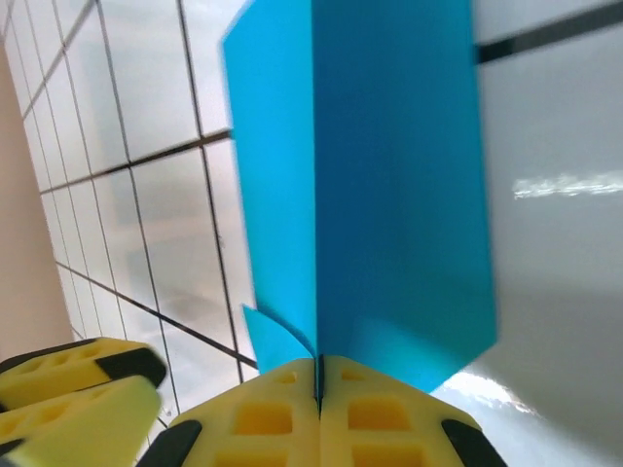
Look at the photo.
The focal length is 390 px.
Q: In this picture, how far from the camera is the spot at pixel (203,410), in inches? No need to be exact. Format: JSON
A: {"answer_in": 3}
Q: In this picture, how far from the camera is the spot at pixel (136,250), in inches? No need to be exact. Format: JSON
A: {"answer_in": 10}
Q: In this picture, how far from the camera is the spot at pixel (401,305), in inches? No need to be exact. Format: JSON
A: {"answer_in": 4}
